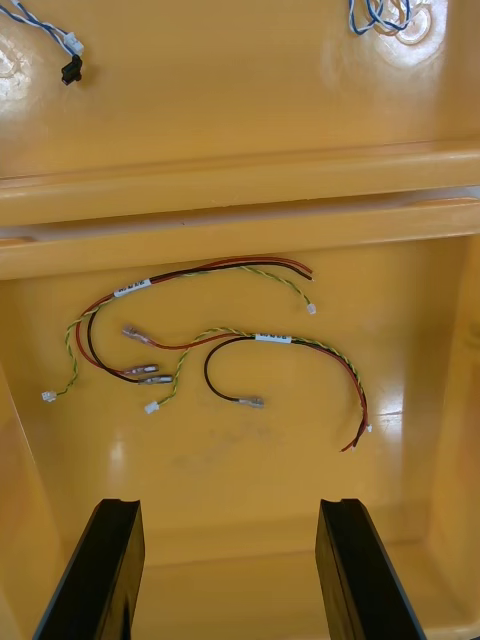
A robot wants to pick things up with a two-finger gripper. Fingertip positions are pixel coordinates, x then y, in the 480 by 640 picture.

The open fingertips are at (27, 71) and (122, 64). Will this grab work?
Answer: Yes

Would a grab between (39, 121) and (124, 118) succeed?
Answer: No

